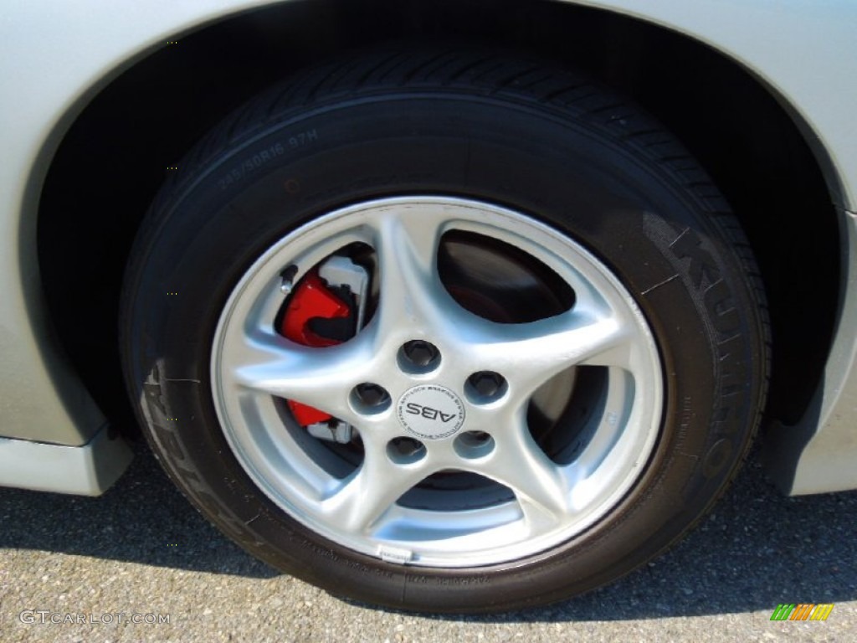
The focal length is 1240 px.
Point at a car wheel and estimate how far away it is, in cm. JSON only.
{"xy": [447, 332], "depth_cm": 121.3}
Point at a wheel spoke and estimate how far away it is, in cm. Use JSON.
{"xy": [551, 348], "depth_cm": 121.8}
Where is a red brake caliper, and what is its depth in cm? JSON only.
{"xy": [300, 330], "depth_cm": 129.6}
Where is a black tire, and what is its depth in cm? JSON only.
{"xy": [482, 163], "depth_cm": 113.7}
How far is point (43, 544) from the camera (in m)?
1.473
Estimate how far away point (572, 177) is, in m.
1.136
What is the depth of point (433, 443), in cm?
127.4
